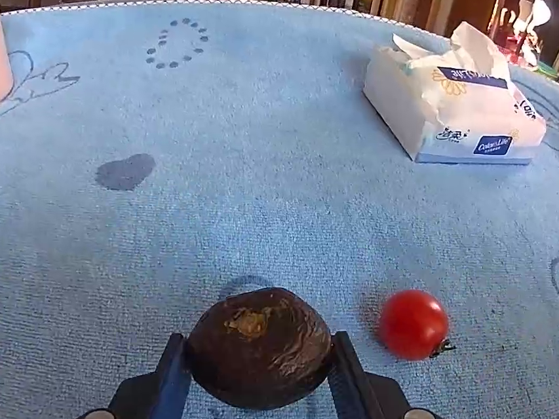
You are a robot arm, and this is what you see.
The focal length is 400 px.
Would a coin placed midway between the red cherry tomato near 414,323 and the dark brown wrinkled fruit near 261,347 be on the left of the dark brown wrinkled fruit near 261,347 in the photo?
no

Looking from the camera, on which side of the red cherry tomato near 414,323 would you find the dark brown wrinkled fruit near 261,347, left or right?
left

